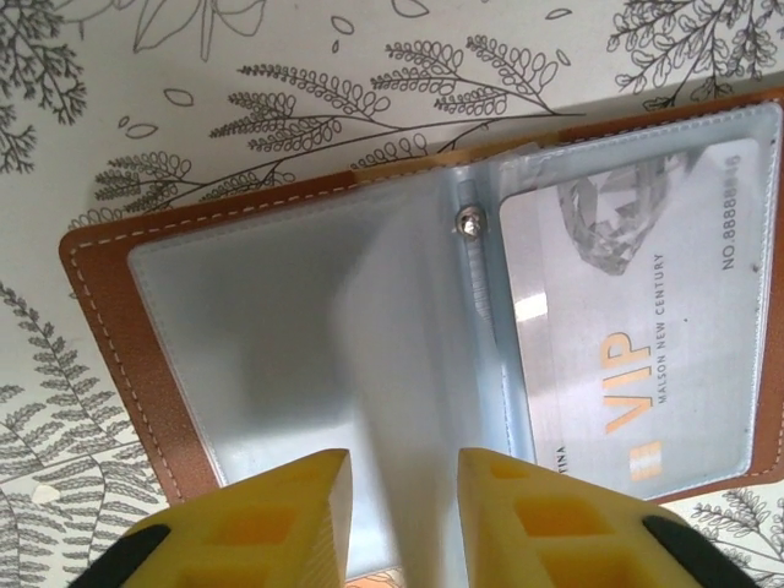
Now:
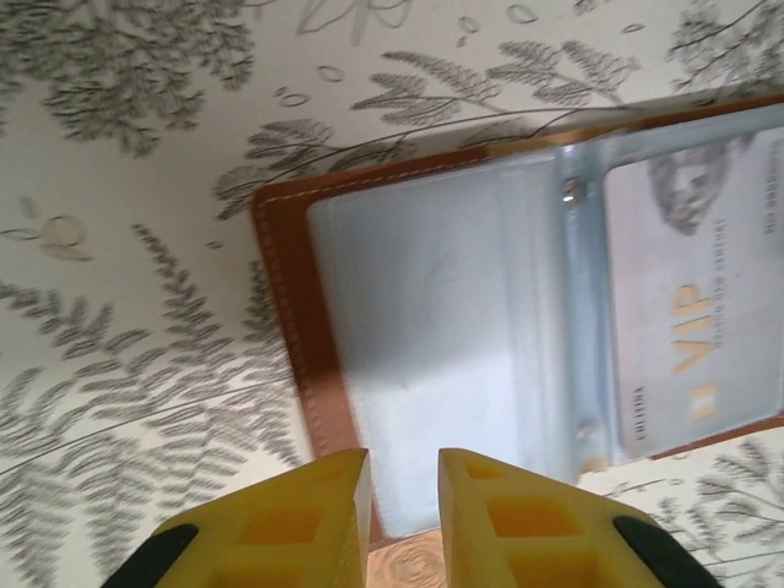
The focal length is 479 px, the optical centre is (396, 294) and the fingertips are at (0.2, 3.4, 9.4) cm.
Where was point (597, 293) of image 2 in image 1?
[504, 343]
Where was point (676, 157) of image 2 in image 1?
[596, 181]
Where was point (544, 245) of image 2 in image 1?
[435, 287]
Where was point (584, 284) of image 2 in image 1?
[489, 332]
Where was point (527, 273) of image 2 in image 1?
[417, 320]
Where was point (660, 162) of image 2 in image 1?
[573, 188]
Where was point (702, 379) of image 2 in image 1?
[643, 437]
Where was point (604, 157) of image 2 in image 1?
[499, 183]
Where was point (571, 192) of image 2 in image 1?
[471, 222]
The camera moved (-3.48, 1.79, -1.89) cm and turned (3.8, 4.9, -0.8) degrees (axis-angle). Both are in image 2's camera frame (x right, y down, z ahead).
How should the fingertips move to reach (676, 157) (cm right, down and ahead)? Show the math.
Match in image 1: (596, 181)
Lens distortion: small
Without the rotation = (596, 181) rotated by (-3.8, -4.9, 0.8) degrees = (548, 219)
Shift in x = 548 − 676 = -128 px
Pixels from centre = 548 − 396 = 152 px
Depth = (focal length × move right − pixels from centre × move ahead) ÷ shift = (479 × (-3.48) − 152 × (-1.89)) ÷ (-128) = (-1666.92 − (-287.28)) ÷ (-128) = -1379.64 ÷ (-128) = 10.8 cm
Right of the camera = (x − centre x) × depth ÷ focal length = (676 − 396) × 10.8 ÷ 479 = 6.3 cm
Down from the camera = (y − centre y) × depth ÷ focal length = (157 − 294) × 10.8 ÷ 479 = -3.1 cm
Offset = (right, down, depth) − fingertips = (6.3, -3.1, 10.8) − (0.2, 3.4, 9.4) = (6.1, -6.5, 1.4) cm
Would the fingertips close on that exact spot? no
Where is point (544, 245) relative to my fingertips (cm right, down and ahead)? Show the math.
Match in image 1: (435, 287)
Lens distortion: small
Without the rotation = (435, 287) rotated by (-3.8, -4.9, 0.8) degrees = (394, 319)
Shift in x = 394 − 544 = -150 px
Pixels from centre = 394 − 396 = -2 px
Depth = (focal length × move right − pixels from centre × move ahead) ÷ shift = (479 × (-3.48) − (-2) × (-1.89)) ÷ (-150) = (-1666.92 − 3.78) ÷ (-150) = -1670.7 ÷ (-150) = 11.1 cm
Right of the camera = (x − centre x) × depth ÷ focal length = (544 − 396) × 11.1 ÷ 479 = 3.4 cm
Down from the camera = (y − centre y) × depth ÷ focal length = (245 − 294) × 11.1 ÷ 479 = -1.1 cm
Offset = (right, down, depth) − fingertips = (3.4, -1.1, 11.1) − (0.2, 3.4, 9.4) = (3.2, -4.5, 1.7) cm
Would the fingertips close on that exact spot? no
